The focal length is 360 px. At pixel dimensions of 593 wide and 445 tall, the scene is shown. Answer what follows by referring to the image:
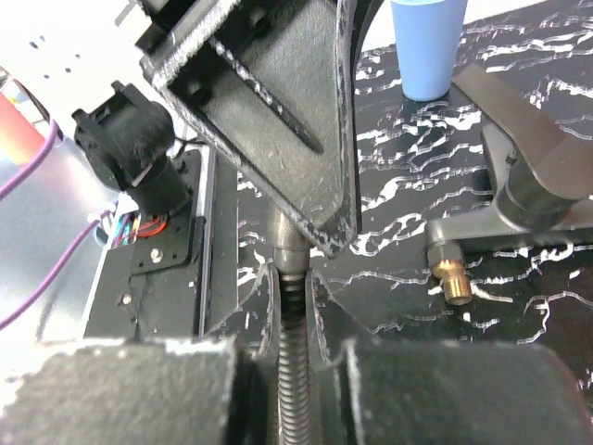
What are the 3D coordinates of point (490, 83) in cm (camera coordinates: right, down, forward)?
(13.9, -10.4, 26.3)

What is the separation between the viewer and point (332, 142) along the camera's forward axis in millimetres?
120

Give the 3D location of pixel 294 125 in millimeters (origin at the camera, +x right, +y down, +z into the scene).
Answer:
(-2, -33, 119)

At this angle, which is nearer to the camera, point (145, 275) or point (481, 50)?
point (145, 275)

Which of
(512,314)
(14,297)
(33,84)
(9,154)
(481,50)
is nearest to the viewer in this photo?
(512,314)

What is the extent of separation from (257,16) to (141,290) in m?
0.336

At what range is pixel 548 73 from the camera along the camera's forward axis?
1.488ft

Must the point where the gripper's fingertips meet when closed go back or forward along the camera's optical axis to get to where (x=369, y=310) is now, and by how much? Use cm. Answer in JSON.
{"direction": "forward", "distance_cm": 16.5}

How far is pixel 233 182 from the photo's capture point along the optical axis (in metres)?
0.465

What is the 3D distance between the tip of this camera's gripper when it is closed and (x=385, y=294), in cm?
19.2

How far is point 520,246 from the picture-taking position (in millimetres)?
313

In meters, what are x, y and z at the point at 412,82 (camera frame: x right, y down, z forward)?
(0.144, -0.185, 0.462)

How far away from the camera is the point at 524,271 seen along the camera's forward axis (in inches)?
11.95

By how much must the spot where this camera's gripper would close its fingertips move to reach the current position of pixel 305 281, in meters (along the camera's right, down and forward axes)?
(0.004, 0.001, -0.011)

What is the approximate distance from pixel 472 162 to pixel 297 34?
0.332m

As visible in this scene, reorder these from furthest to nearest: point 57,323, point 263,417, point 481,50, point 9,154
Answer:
point 9,154
point 481,50
point 57,323
point 263,417

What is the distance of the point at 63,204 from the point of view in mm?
520

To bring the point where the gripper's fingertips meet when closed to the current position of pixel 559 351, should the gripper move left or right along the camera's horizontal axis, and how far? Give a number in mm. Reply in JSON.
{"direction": "right", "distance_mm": 26}

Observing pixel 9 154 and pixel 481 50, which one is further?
pixel 9 154

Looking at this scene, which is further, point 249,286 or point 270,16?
point 249,286

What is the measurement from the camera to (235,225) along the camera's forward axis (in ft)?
1.367

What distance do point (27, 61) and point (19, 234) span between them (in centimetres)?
29.4

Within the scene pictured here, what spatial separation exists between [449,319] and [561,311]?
0.082 m

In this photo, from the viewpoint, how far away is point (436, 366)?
0.032 meters

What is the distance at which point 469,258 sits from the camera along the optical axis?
32.3 centimetres

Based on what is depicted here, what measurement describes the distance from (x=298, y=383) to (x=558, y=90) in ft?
1.591

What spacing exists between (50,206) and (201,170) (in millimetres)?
241
